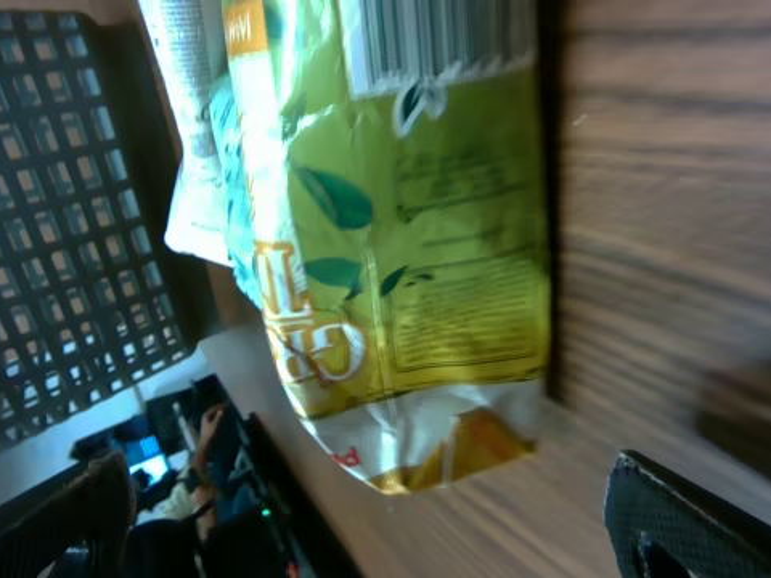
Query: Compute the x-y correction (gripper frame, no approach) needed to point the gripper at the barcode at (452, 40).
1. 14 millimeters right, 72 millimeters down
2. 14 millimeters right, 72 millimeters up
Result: 2
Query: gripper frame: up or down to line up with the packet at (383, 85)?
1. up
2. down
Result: 1
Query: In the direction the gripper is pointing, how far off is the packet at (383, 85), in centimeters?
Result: 2.0 centimeters
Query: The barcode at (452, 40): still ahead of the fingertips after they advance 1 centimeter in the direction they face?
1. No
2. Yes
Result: 2
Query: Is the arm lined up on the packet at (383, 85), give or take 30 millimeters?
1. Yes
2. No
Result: 2
